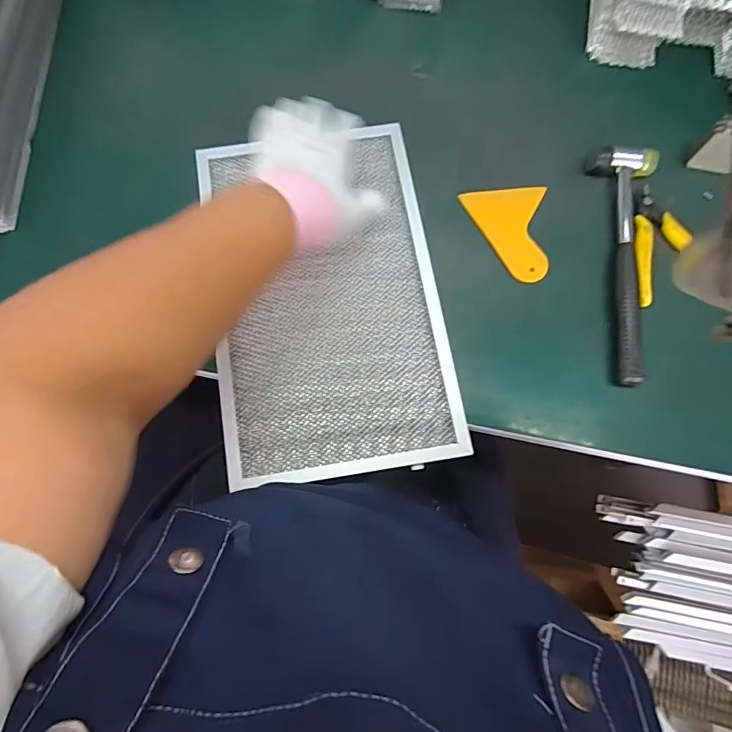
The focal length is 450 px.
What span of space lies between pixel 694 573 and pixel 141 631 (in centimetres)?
57.8

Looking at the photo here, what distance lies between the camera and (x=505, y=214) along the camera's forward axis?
45.7cm

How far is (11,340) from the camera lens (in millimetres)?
204

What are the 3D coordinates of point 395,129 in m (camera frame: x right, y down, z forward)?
(0.029, -0.239, 0.468)

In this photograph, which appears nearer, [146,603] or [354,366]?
[146,603]

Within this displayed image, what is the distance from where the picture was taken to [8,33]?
42.5cm

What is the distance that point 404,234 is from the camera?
1.440 ft

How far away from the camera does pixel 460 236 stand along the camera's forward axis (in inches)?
17.60

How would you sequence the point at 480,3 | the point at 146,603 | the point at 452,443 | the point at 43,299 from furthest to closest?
the point at 480,3, the point at 452,443, the point at 43,299, the point at 146,603

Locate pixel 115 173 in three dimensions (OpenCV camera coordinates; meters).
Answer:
(-0.270, -0.207, 0.478)

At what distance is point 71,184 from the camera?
0.464m

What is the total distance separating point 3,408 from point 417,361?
0.303 m

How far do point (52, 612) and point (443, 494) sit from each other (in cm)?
37.7

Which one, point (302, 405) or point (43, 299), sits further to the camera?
point (302, 405)

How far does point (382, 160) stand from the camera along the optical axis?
0.459m

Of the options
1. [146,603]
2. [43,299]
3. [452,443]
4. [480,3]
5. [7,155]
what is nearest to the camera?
[146,603]

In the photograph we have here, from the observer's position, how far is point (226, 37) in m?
0.519

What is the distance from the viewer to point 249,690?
0.470 ft

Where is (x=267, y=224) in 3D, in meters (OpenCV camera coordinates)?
(-0.066, -0.094, 0.301)

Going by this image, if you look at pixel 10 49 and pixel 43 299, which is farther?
pixel 10 49

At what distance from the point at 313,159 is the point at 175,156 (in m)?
0.204

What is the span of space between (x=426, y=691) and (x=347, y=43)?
0.611 meters

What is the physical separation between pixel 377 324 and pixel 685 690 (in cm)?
65.7
